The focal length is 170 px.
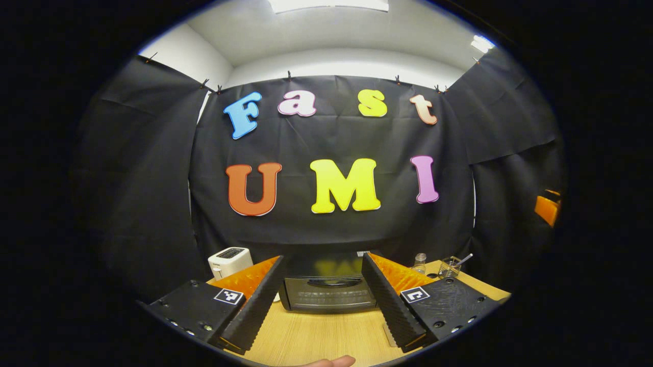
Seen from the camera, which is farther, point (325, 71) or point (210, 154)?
point (325, 71)

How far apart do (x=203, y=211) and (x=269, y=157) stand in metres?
0.50

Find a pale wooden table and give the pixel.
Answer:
(326, 336)

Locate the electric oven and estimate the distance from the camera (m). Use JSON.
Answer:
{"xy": [326, 290], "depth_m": 0.354}

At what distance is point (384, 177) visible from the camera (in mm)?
811

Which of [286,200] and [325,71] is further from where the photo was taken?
[325,71]

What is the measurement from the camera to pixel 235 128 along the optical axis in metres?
0.80

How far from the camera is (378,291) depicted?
0.09 m

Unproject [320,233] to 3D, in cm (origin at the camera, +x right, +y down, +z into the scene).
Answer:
(-2.1, 25.5, 74.9)

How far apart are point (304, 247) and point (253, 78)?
1.34 m

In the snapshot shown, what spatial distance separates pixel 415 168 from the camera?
0.79 metres

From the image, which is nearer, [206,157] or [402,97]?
[206,157]

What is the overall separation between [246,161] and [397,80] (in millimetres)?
1276

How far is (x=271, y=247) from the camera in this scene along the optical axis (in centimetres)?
71.1

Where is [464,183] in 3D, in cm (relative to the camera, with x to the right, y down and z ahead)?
(84.7, -2.1, 71.6)

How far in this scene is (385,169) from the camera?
2.682 ft

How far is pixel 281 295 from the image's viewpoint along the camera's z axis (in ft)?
1.12

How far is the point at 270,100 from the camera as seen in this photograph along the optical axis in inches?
33.36

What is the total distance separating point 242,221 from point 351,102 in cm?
99.3
